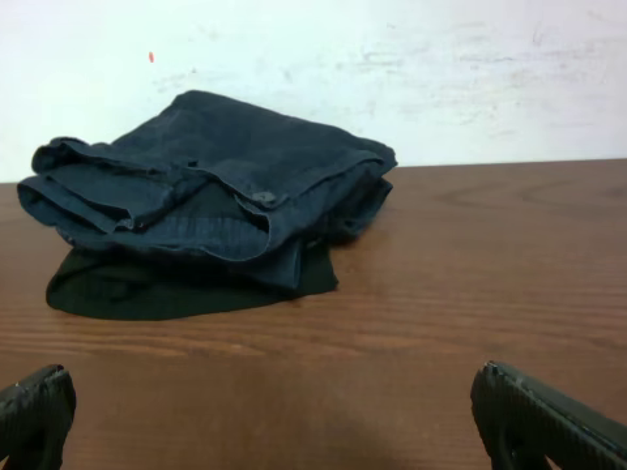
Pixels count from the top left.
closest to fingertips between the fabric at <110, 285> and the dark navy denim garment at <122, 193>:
the dark navy denim garment
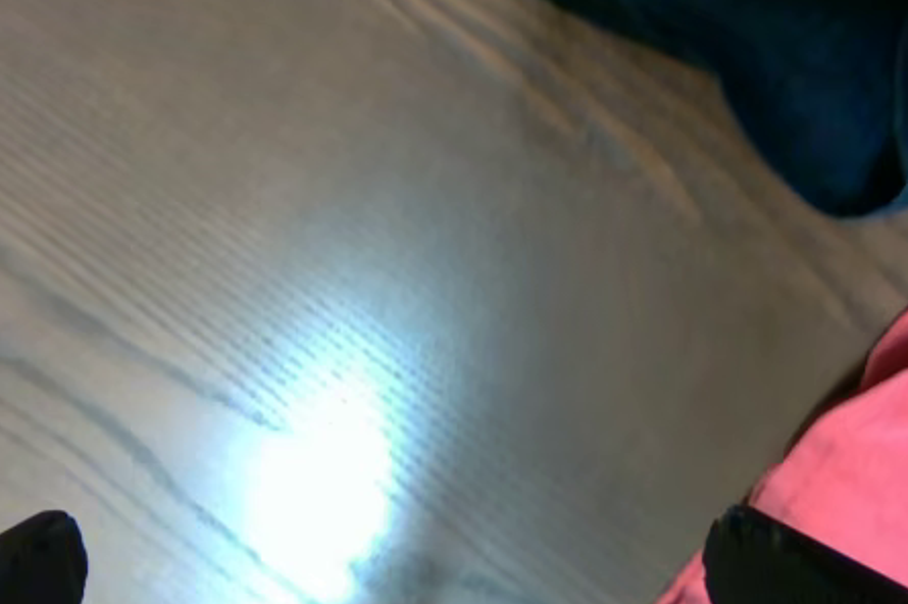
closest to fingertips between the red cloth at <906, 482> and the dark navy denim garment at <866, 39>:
the dark navy denim garment
